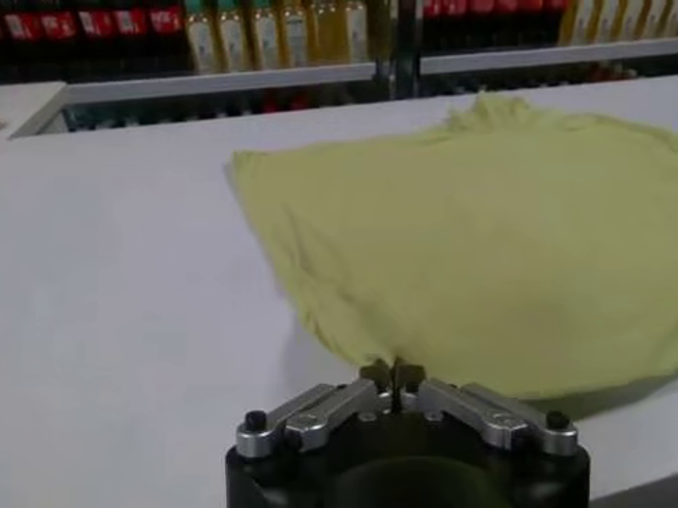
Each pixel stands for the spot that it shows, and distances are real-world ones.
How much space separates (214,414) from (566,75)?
154.5 cm

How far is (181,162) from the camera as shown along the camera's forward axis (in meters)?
0.543

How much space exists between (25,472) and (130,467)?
5.4 centimetres

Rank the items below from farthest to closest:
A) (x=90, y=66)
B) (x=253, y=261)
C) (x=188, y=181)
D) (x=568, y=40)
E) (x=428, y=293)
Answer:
(x=568, y=40)
(x=90, y=66)
(x=188, y=181)
(x=253, y=261)
(x=428, y=293)

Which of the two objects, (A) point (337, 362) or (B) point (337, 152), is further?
(B) point (337, 152)

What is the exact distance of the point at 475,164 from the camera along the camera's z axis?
500 mm

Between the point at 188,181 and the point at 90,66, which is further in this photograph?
the point at 90,66

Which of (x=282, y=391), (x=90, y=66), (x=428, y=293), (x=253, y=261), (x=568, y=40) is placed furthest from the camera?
(x=568, y=40)

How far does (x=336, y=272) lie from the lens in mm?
358

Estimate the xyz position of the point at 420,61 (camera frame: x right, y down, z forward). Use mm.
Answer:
(202, -475, 1119)

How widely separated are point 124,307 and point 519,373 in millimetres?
281

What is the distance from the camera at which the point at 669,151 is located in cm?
52.0

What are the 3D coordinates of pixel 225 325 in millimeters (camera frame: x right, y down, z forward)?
(-79, 50, 326)

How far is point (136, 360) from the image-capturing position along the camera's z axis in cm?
30.2

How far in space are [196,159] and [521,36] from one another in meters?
1.018

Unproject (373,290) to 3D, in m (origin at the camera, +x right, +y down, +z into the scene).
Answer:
(0.026, 0.027, 0.340)

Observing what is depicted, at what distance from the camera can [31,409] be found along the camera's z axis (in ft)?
0.903

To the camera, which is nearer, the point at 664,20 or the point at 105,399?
the point at 105,399

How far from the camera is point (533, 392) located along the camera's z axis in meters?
0.266

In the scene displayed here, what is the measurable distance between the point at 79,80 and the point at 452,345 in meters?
1.085

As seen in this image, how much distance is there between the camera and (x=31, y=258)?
1.310ft

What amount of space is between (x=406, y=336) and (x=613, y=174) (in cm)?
34.0

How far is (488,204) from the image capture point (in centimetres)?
43.2
